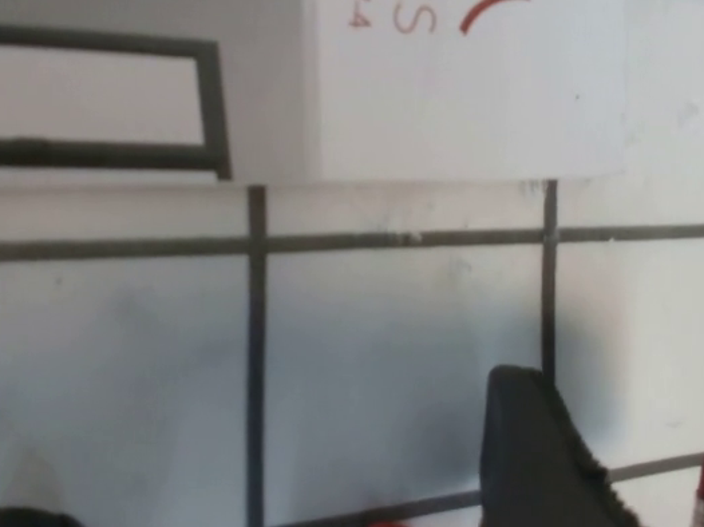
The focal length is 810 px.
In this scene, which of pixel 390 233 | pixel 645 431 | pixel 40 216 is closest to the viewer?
pixel 40 216

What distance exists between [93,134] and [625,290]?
0.09m

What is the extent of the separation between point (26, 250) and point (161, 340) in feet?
0.07

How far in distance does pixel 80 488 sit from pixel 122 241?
0.03m

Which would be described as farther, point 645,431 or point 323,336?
point 645,431

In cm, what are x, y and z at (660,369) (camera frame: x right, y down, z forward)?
(5.6, 1.9, 15.0)

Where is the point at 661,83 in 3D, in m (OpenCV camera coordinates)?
(0.055, -0.032, 0.145)

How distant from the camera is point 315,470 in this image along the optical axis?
0.399ft

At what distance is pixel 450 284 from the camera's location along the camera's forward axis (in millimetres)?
129

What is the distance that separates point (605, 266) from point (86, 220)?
0.286ft

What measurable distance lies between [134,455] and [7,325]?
0.02m

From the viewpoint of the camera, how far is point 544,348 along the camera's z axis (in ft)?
0.45

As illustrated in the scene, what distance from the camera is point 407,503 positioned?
12.8 centimetres

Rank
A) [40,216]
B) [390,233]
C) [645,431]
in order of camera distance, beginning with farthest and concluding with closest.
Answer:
1. [645,431]
2. [390,233]
3. [40,216]

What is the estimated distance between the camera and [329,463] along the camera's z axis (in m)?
0.12

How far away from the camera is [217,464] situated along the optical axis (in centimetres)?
11.5

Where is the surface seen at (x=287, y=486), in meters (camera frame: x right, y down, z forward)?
(-0.009, 0.033, 0.120)

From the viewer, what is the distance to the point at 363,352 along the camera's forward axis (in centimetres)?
12.4

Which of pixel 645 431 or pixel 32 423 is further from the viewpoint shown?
pixel 645 431

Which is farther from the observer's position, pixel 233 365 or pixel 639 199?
pixel 639 199

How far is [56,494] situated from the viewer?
0.348 feet

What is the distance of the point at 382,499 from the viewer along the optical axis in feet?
0.41

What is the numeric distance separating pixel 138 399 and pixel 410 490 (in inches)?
1.80
